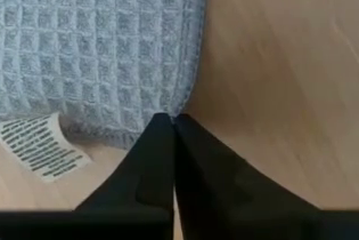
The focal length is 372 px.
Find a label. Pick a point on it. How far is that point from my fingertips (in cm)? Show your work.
Where the fingertips would meet: at (180, 133), depth ≈ 10.9 cm
Label: at (42, 146), depth ≈ 11.3 cm
Ahead = object depth - fingertip depth = 11.3 - 10.9 = 0.4 cm
Right of the fingertips ≈ -4.2 cm
Down from the fingertips ≈ 0.5 cm
Total distance = sqrt(ahead^2 + right^2 + down^2) = sqrt(0.4^2 + (-4.2)^2 + 0.5^2) = 4.2 cm
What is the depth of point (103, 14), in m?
0.10
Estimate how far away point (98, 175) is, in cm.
12.7
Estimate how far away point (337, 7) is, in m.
0.09
